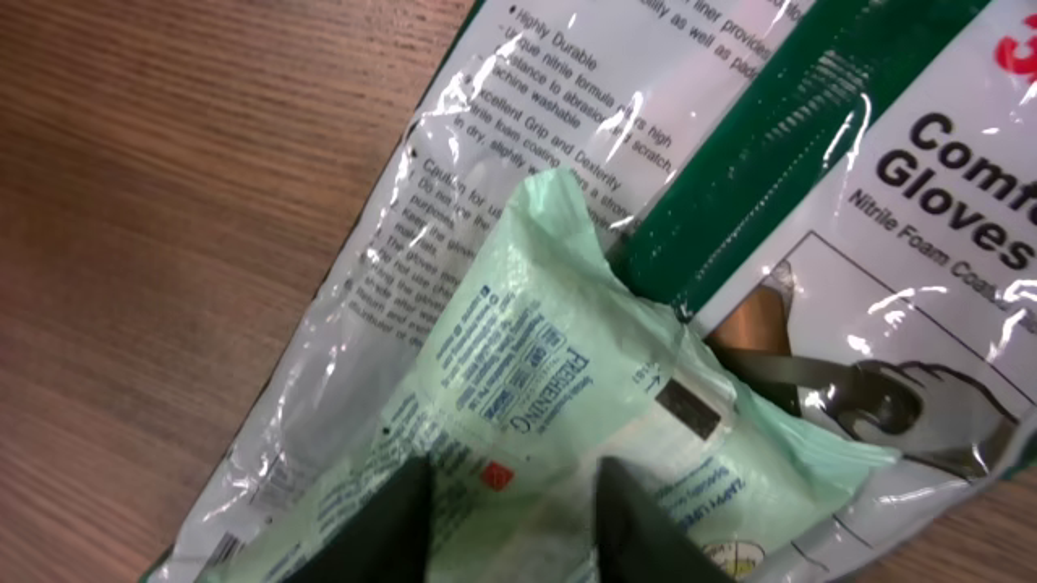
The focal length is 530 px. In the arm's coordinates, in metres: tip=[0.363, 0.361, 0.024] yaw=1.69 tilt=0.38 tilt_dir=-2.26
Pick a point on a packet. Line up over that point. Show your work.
Packet: pixel (556, 365)
Spot straight below the gripper: (512, 483)
Gap right in the picture ≈ 0.008 m
Gap up in the picture ≈ 0.024 m
Picture right, in the arm's axes = (cos(yaw), sin(yaw)) = (cos(1.69), sin(1.69)) = (-0.119, 0.993)
Picture up, in the arm's axes = (-sin(yaw), cos(yaw)) = (-0.993, -0.119)
Move = gap right × picture right + gap up × picture up = 0.008 × (-0.119, 0.993) + 0.024 × (-0.993, -0.119) = (-0.025, 0.005) m
New position = tip + move = (0.363, 0.361) + (-0.025, 0.005) = (0.338, 0.366) m
Length of the move = √((-0.025)² + 0.005²) = 0.025 m
Lined up before the move (within 0.02 m)? 0.025 ≥ 0.02, so no
